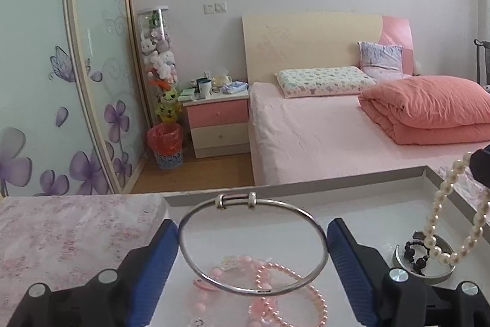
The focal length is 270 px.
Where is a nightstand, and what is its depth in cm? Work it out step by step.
Pixel: (217, 120)
Edges: (214, 93), (221, 154)
Size in the image = √((221 - 214)² + (154 - 93)²) = 61 px
True size ≈ 45.4 cm
Depth = focal length × true size / size in the image = 270 × 45.4 / 61 = 201.0 cm
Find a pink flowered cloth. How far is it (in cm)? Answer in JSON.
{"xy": [54, 241], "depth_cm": 25.4}
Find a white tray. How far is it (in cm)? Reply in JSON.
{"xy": [383, 207], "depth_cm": 27.3}
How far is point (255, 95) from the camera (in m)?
1.770
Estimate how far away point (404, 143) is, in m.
1.034
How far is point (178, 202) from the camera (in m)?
0.278
